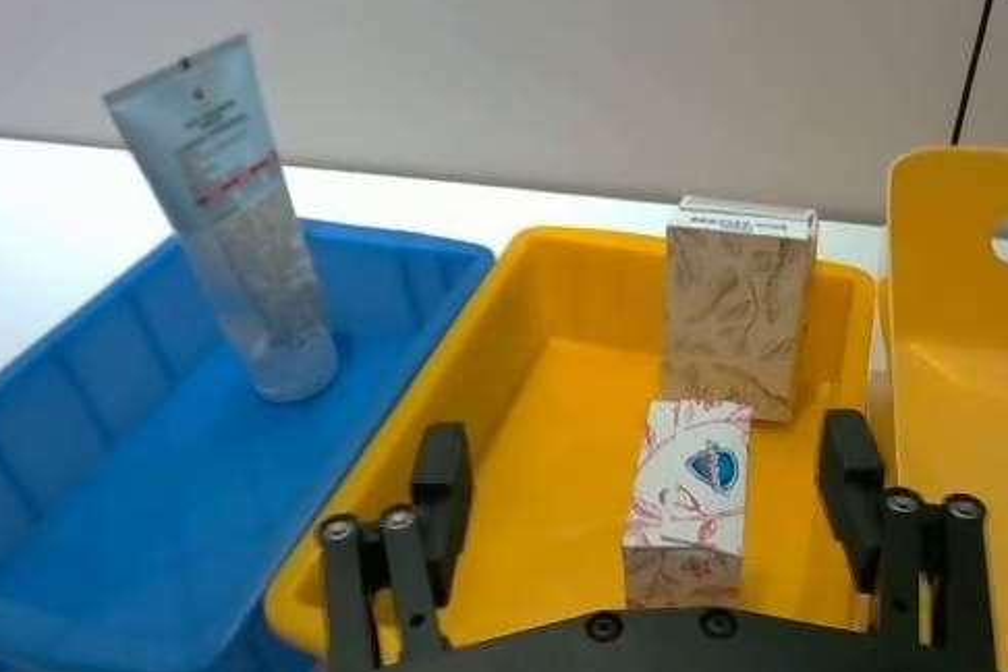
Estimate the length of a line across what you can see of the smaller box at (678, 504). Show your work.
True size ≈ 3.0 cm
Endpoints: (629, 502), (743, 507)
Size in pixels = √((743 − 629)² + (507 − 502)²) = 114 px
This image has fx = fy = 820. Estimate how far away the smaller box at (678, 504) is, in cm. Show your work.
Depth = focal length × true size / size in pixels = 820 × 3.0 / 114 = 21.6 cm
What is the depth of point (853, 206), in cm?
50.2
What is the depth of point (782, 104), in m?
0.468
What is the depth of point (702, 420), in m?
0.237
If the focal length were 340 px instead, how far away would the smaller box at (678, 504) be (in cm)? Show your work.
Depth = focal length × true size / size in pixels = 340 × 3.0 / 114 = 8.9 cm
